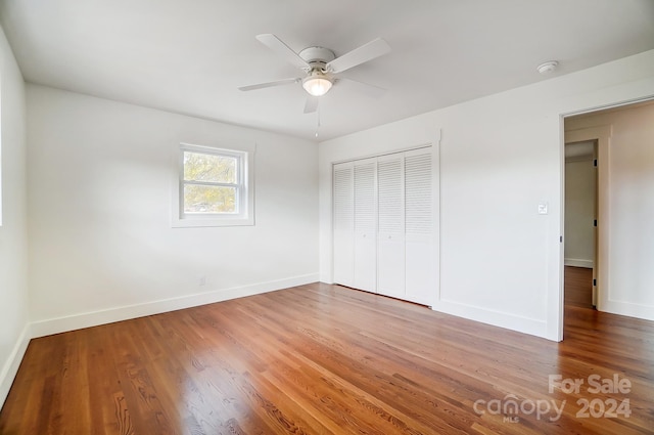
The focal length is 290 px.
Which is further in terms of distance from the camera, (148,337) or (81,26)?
(148,337)

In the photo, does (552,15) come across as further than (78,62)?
No

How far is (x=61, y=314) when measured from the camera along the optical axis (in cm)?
302

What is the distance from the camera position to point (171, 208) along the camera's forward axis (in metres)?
3.69

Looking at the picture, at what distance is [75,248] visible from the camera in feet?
10.1

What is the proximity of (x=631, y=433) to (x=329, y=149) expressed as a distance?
15.0ft

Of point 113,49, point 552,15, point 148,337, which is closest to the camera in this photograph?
point 552,15

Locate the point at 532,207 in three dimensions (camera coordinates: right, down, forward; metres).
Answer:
(2.07, -0.10, 2.94)

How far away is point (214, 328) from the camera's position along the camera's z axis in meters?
3.14

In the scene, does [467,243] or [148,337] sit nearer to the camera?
[148,337]

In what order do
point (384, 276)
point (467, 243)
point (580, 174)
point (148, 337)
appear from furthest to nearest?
1. point (580, 174)
2. point (384, 276)
3. point (467, 243)
4. point (148, 337)

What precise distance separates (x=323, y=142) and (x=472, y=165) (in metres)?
2.66

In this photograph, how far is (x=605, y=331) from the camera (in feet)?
9.81

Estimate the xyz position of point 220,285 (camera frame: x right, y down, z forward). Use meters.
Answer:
(-1.51, 0.95, 4.14)

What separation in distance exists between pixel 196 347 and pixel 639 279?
16.0ft

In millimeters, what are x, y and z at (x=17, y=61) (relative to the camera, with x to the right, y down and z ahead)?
(-2569, -1291, 2432)

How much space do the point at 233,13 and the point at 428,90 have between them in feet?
6.72

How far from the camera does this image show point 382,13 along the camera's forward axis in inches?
73.4

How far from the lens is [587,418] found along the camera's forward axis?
1.73m

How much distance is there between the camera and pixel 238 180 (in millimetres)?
4418

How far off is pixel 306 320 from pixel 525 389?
6.85ft

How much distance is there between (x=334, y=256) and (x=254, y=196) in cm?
174

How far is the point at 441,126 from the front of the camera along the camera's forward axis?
3635 millimetres
